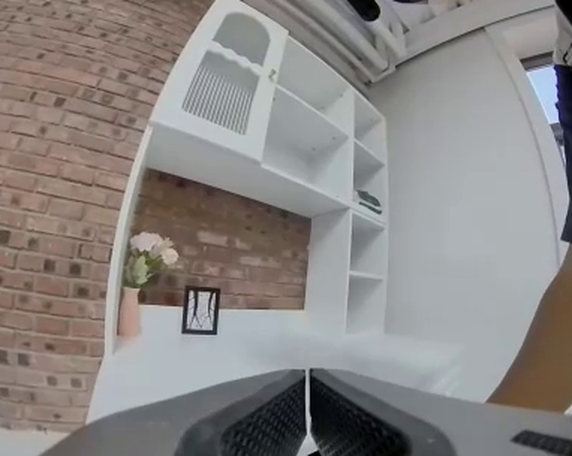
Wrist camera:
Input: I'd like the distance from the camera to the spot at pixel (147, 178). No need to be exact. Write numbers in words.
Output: seventy-six centimetres
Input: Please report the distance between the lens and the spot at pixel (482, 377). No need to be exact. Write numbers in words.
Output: sixty-nine centimetres
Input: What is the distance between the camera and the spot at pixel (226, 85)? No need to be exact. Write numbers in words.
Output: sixty-three centimetres
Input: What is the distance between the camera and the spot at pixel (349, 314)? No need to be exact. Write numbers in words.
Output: one hundred five centimetres
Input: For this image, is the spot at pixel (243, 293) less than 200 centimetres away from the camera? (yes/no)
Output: yes
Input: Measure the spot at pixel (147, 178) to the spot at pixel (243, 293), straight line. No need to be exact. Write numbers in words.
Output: fifty-eight centimetres
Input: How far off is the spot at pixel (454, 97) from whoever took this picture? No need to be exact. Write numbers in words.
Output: one hundred seventeen centimetres
